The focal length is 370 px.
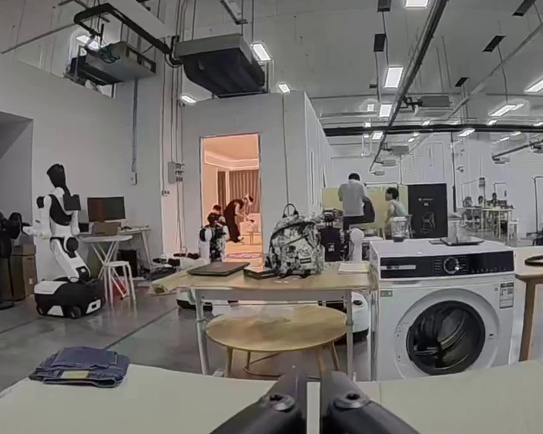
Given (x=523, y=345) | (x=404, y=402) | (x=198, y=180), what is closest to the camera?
(x=404, y=402)

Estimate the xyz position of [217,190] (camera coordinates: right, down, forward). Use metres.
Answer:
(-1.040, -0.512, 7.115)

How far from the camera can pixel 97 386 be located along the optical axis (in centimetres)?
89.1

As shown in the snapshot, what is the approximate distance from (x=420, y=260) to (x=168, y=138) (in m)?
5.707

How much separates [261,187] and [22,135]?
3.975 meters

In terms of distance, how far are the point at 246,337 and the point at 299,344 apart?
0.939ft

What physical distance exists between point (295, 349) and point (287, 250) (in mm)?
452

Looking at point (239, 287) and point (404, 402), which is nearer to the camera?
point (404, 402)

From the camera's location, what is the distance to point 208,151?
713.2 centimetres

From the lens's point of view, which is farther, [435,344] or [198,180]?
[198,180]

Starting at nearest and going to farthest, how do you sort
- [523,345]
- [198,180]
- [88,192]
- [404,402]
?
[404,402] → [523,345] → [88,192] → [198,180]

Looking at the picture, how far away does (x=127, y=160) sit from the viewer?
6.233 metres

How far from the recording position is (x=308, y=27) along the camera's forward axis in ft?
25.015

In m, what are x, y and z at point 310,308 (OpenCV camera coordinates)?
(0.224, 0.543, 2.139)

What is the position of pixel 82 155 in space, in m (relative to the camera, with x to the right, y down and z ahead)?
(-2.922, -0.931, 5.227)

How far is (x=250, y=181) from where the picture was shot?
6924mm

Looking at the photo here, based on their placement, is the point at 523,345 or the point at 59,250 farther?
the point at 59,250

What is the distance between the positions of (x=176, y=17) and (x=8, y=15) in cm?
376.5

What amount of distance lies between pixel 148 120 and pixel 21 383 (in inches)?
230.97

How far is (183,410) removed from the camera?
81.6cm

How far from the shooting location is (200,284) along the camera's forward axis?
1611 millimetres

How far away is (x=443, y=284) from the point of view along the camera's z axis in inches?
52.71

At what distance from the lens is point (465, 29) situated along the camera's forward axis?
715.9 centimetres
